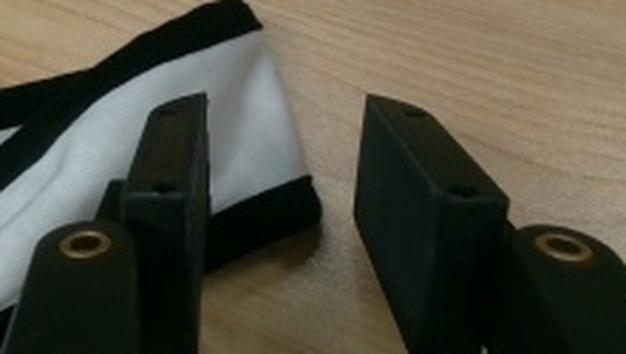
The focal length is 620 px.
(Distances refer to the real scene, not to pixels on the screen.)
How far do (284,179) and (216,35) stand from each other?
3.3 cm

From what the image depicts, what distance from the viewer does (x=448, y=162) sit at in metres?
0.08

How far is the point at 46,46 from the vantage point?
0.14 m

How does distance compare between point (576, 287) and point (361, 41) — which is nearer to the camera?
point (576, 287)

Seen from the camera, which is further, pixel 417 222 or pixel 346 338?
pixel 346 338

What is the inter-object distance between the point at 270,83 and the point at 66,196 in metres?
0.05

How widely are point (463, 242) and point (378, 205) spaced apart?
0.02 m

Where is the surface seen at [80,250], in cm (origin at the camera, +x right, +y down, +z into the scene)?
(-2.6, 0.8, 6.6)

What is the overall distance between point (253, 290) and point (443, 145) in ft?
0.17

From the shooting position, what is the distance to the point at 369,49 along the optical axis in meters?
0.14

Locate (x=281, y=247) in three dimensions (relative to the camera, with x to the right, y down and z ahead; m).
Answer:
(-0.006, 0.013, 0.118)

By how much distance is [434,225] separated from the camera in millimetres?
75

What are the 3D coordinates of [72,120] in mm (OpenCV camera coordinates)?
(-46, -11, 112)

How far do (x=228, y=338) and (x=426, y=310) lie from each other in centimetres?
5.1

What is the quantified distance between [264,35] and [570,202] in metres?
0.07

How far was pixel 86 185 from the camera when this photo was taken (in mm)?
98

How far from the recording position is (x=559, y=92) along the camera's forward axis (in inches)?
5.23

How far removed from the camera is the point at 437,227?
0.246 feet

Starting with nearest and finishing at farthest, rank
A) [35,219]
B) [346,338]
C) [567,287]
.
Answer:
[567,287] < [35,219] < [346,338]

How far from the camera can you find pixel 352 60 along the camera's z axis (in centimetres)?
13.7

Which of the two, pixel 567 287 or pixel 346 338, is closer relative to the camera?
pixel 567 287

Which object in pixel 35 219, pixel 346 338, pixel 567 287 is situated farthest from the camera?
pixel 346 338

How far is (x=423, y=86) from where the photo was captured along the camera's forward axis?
0.442 ft
